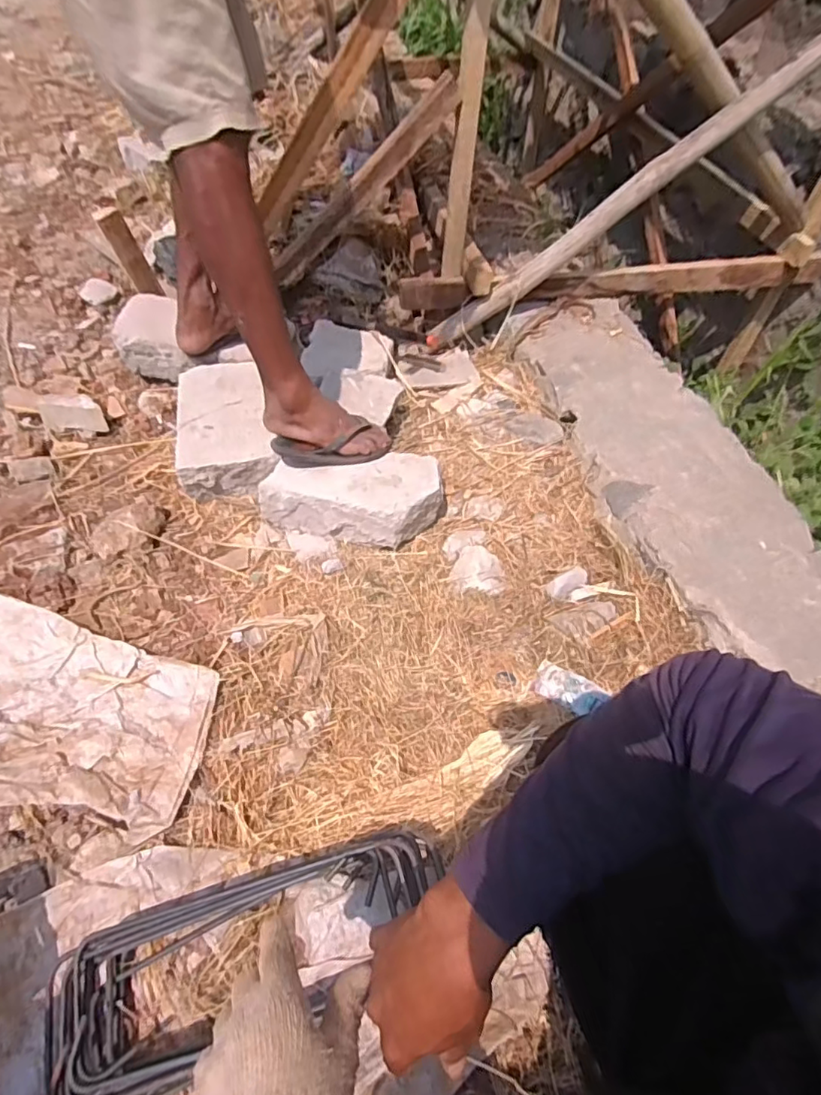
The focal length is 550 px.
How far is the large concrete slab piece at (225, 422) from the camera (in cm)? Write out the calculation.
Opposite edges: (225, 363), (225, 497)
True size ≈ 27.9 cm
Size in the image = 497 - 363 = 134 px
Depth = focal length × true size / size in the image = 550 × 27.9 / 134 = 114.5 cm
